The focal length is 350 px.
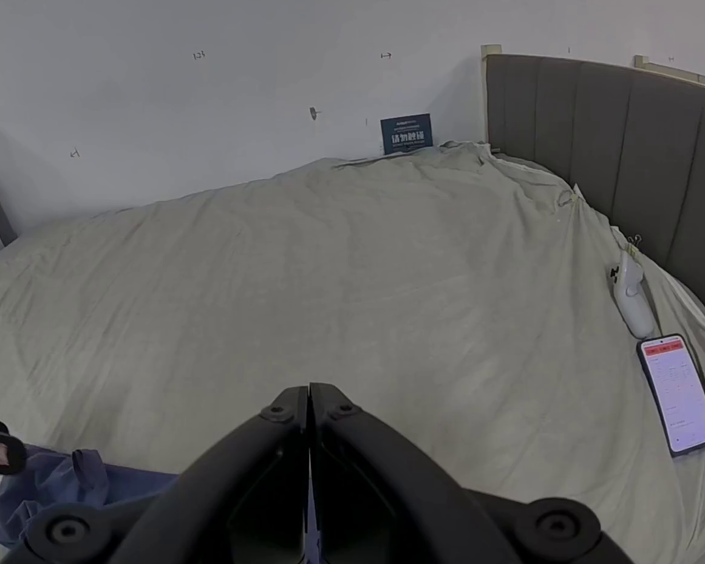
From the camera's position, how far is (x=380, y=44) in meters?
0.93

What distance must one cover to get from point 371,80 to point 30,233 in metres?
1.53

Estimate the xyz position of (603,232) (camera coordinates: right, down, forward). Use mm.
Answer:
(440, -71, 499)

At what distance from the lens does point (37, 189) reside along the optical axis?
1047 mm

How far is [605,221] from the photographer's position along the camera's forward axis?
1.677 feet

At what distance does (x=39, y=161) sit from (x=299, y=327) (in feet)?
4.70

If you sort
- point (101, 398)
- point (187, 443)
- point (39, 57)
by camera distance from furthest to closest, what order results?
point (39, 57) > point (101, 398) > point (187, 443)

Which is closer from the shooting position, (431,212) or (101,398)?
(101,398)

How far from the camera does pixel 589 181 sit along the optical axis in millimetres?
567

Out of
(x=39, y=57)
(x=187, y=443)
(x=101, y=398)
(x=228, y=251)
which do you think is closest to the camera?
(x=187, y=443)

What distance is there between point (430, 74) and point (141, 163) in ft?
3.56

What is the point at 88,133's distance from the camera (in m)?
0.96

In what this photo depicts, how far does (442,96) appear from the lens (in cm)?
104.3

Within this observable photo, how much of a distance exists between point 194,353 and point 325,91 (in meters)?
0.92

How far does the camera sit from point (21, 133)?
890 mm

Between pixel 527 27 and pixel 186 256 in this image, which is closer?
pixel 186 256

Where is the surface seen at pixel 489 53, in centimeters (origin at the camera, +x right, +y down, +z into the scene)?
(45.8, -70.5, 88.5)

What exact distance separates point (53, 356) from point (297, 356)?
46.3cm

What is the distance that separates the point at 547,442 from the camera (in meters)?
0.30

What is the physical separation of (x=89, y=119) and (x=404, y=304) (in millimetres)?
1293

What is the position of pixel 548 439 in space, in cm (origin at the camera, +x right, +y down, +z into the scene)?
(20.6, 16.8, 30.5)

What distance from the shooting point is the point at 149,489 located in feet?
0.95
